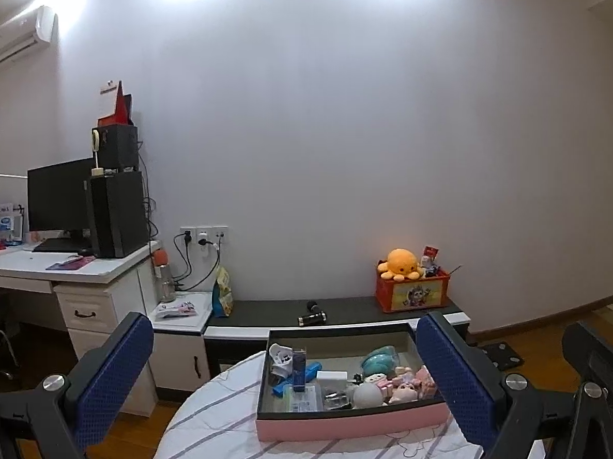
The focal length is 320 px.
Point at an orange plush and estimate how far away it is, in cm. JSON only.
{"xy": [402, 265], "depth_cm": 133.5}
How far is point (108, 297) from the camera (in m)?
1.054
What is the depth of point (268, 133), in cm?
145.8
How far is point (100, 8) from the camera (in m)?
1.359
